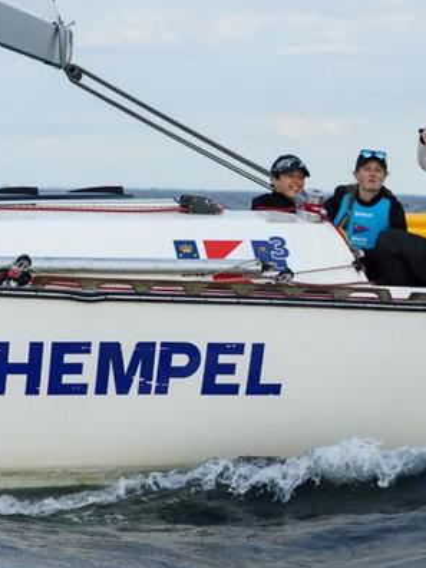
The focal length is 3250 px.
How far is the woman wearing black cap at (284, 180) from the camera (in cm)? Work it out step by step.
Edge pixels: (250, 207), (310, 207)
Real size ~ 30.1 cm
Apparent size = 310 - 250 = 60 px
Distance = focal length * real size / apparent size = 3250 * 30.1 / 60 = 1630.4 cm
